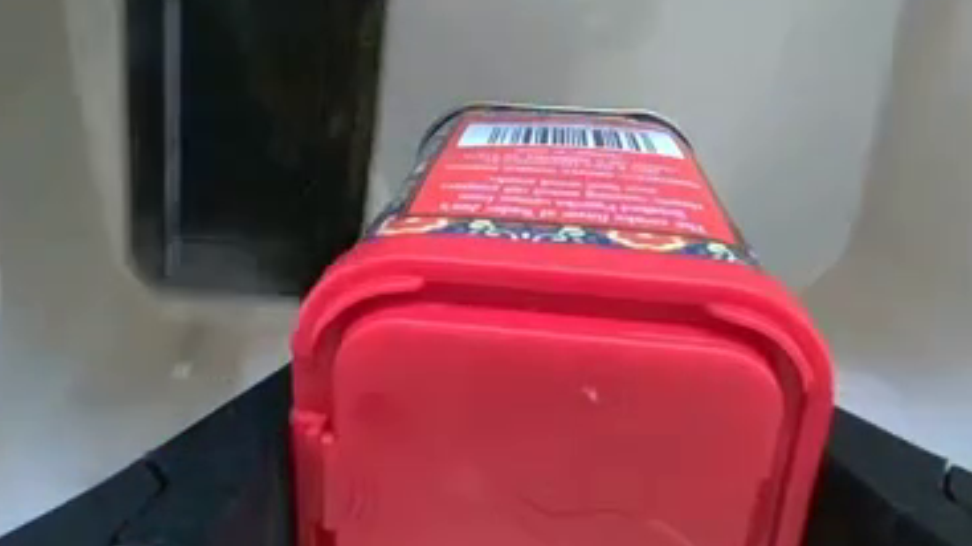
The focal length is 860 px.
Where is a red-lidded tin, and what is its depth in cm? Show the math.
Location: (565, 375)
Edge pixels: (295, 408), (830, 408)
Size in the image = 830 − 295 = 535 px
Real size ≈ 4.6 cm
Depth = focal length × real size ÷ size in the image = 860 × 4.6 ÷ 535 = 7.4 cm
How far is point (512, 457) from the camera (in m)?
0.07
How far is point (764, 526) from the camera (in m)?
0.07
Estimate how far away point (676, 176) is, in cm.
9.9
